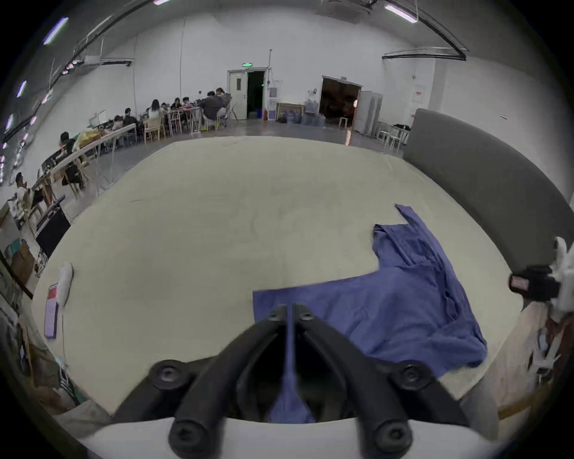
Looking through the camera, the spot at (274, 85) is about 470 centimeters away.
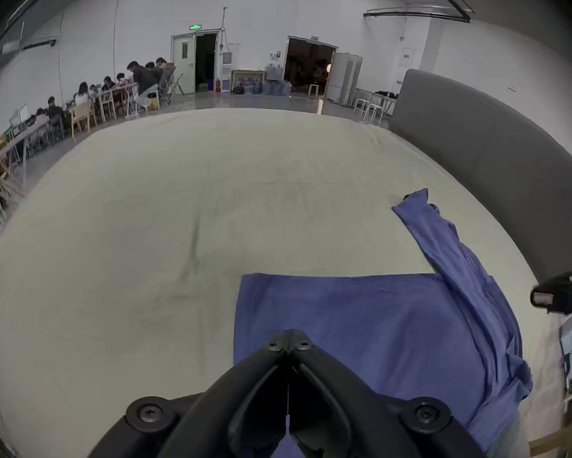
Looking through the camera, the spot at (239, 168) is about 45 centimeters away.
